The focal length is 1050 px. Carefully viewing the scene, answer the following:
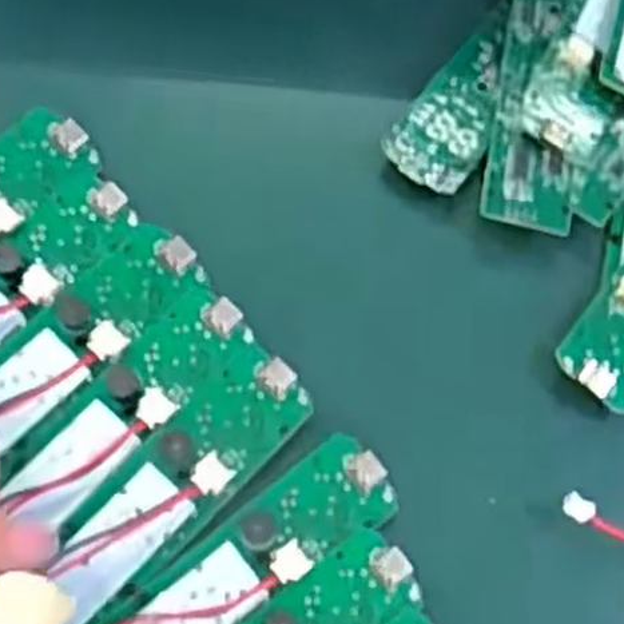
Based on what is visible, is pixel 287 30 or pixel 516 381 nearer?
pixel 516 381

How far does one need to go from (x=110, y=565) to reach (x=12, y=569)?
0.112ft

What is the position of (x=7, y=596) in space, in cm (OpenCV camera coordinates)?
(-6.7, 6.3, 24.2)

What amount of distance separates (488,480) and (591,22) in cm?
14.6

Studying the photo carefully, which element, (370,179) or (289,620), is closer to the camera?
(289,620)

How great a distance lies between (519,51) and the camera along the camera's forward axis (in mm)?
321

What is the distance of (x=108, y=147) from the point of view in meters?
0.326

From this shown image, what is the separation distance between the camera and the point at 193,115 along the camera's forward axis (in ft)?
1.076

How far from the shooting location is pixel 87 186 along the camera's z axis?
12.19 inches

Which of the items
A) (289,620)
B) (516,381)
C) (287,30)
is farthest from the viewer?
(287,30)

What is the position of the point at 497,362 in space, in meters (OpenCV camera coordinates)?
(0.054, 0.015, 0.303)

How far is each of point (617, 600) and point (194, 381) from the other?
0.130 metres

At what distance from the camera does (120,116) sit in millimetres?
328

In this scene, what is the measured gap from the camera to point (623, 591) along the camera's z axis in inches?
11.21

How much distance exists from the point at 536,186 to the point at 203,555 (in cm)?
14.1

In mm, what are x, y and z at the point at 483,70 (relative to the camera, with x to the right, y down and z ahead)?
(54, -76, 324)

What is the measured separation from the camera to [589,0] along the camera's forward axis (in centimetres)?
32.3

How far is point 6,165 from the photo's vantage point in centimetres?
30.8

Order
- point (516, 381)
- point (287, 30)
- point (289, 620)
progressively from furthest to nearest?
1. point (287, 30)
2. point (516, 381)
3. point (289, 620)

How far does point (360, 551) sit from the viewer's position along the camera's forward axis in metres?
0.279

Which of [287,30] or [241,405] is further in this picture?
[287,30]

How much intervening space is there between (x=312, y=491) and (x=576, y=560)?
0.247ft

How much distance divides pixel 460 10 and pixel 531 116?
0.049 m
